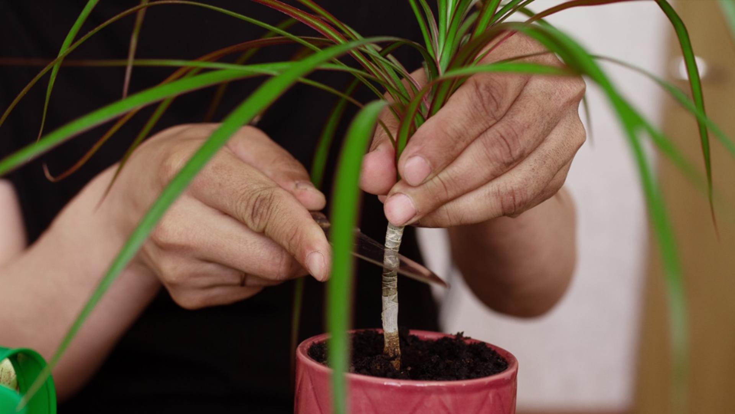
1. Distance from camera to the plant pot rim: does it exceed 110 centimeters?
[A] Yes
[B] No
[B] No
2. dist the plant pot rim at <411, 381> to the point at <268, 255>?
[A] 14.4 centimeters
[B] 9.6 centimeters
[A] 14.4 centimeters
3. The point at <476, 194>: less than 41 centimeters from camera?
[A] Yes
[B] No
[B] No
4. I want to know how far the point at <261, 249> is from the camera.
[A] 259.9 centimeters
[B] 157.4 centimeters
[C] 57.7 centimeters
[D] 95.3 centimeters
[C] 57.7 centimeters
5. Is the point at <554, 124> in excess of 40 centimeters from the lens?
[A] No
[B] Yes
[B] Yes
